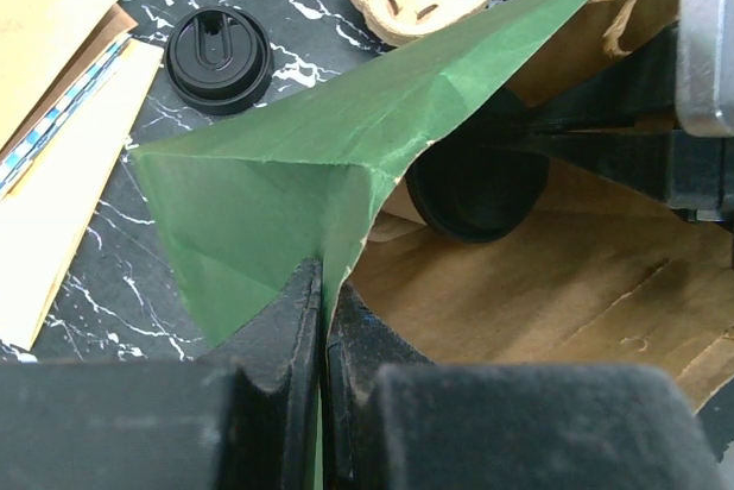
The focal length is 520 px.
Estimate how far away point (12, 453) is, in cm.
3.0
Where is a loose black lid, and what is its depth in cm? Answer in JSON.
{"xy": [219, 57], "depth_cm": 41.0}
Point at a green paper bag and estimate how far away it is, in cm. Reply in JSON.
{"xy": [310, 169], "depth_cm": 12.9}
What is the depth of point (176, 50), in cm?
40.8
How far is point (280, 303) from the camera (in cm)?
10.7
